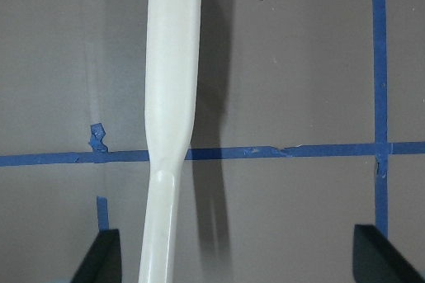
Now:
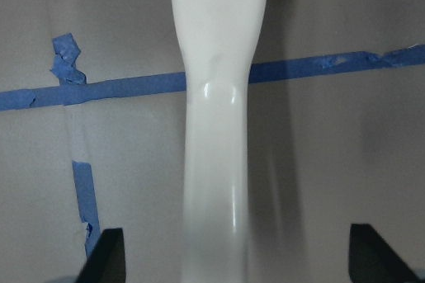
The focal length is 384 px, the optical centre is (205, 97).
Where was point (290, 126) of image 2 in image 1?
[223, 187]
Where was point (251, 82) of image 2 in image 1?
[200, 160]
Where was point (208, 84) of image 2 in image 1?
[159, 172]
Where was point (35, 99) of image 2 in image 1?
[78, 158]
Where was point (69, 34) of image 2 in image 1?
[100, 123]
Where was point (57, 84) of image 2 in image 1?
[91, 151]
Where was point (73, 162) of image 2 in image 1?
[97, 196]
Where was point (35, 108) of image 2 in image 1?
[78, 163]
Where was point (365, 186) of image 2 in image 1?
[268, 228]
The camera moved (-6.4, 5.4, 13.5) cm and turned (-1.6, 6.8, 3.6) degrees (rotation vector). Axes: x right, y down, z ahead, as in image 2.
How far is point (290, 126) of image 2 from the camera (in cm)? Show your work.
Match in image 1: (223, 187)
Lens distortion: small
Corrected for the turn = (223, 187) rotated by (1.6, -6.8, -3.6) degrees = (183, 176)
Shift in x = 183 - 290 = -107 px
Pixels from centre = 183 - 205 = -22 px
Depth = (focal length * move right - pixels from centre * move ahead) / shift = (384 * (-6.4) - (-22) * 13.5) / (-107) = (-2457.6 - (-297)) / (-107) = -2160.6 / (-107) = 20.2 cm
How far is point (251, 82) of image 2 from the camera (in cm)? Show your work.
Match in image 1: (200, 160)
Lens distortion: small
Corrected for the turn = (200, 160) rotated by (1.6, -6.8, -3.6) degrees = (158, 151)
Shift in x = 158 - 251 = -93 px
Pixels from centre = 158 - 205 = -47 px
Depth = (focal length * move right - pixels from centre * move ahead) / shift = (384 * (-6.4) - (-47) * 13.5) / (-93) = (-2457.6 - (-634.5)) / (-93) = -1823.1 / (-93) = 19.6 cm
